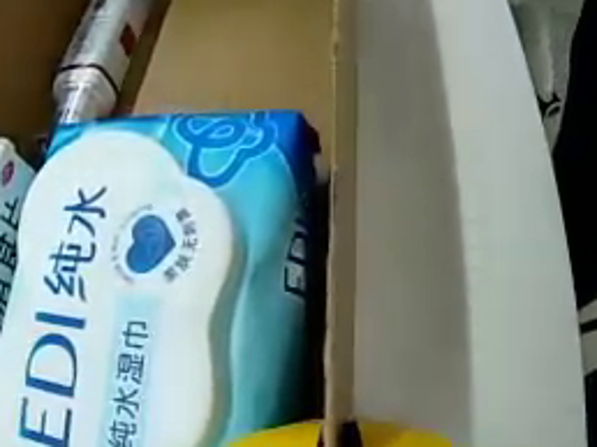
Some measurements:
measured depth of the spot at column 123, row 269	12.5 centimetres
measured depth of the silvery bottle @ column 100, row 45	21.7 centimetres
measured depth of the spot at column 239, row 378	11.7 centimetres
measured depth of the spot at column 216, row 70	23.2 centimetres
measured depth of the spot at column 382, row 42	22.5 centimetres
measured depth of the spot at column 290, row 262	13.8 centimetres
